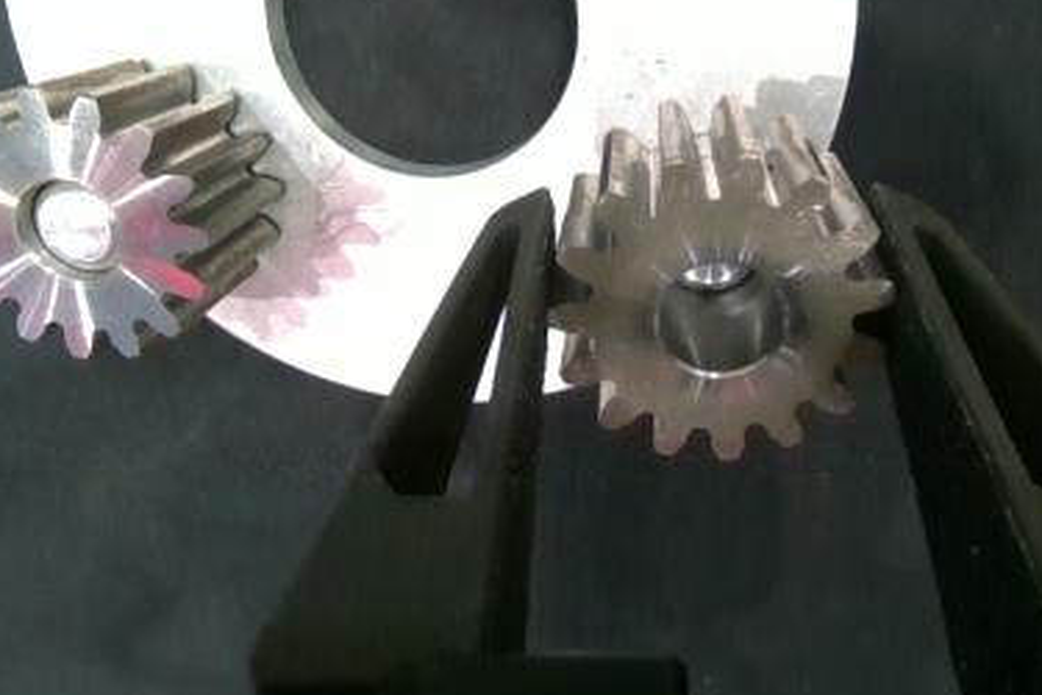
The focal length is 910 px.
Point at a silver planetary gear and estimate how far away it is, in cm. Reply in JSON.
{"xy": [718, 229], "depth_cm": 10.3}
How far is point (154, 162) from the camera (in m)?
0.13
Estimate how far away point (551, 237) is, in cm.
11.4
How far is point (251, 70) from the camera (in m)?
0.15
